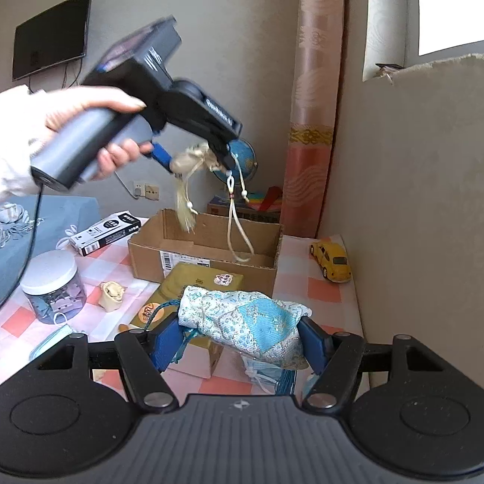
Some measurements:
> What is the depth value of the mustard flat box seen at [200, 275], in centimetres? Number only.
35.4
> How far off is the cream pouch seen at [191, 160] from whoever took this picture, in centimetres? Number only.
32.5
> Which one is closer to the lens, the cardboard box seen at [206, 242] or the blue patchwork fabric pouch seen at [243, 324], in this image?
blue patchwork fabric pouch
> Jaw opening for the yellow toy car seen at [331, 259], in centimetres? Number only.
5.2
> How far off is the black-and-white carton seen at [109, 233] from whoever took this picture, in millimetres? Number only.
529
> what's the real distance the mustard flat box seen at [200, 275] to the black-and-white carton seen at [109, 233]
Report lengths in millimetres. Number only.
290
